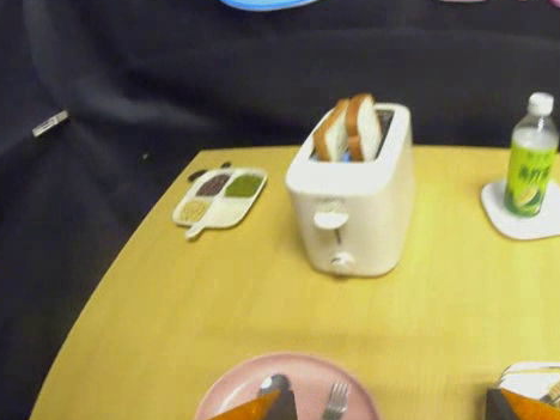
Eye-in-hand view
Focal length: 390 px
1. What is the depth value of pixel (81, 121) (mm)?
945 millimeters
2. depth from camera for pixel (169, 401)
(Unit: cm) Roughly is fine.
42 centimeters
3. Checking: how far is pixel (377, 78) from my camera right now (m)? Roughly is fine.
0.72 meters
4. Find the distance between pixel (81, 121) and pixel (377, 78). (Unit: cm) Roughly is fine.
76 centimeters
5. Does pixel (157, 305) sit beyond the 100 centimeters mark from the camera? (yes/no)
no
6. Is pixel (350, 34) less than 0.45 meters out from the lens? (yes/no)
no
